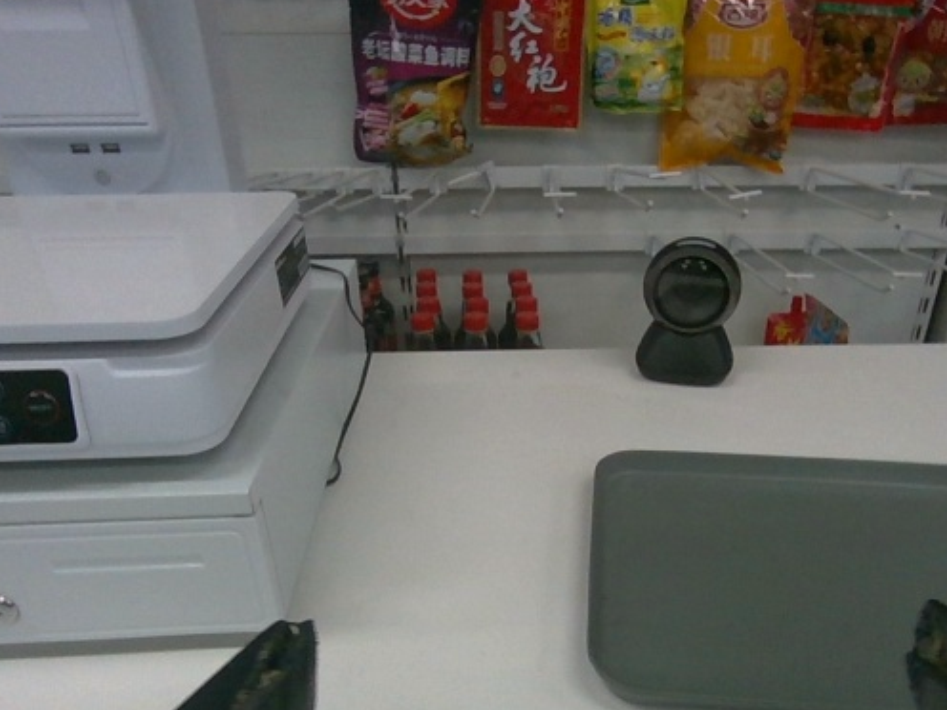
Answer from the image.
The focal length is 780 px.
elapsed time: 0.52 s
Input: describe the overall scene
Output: A white counter in what looks like a shop, with a white scale-like machine on the left and a grey tray on the right. A black device with a round face stands near the back edge. Behind it are hooks with colourful packets hanging from them and some red-capped bottles lower down.
Input: How far forward until the jaws are level with the drawer at (119, 581)?
Output: 24.0 cm
Input: Would you say the drawer at (119, 581) is left or right of the gripper?
Output: Left
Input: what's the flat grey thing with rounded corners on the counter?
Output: A tray
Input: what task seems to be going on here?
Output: Possibly a store checkout task
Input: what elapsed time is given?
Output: 0.52 s
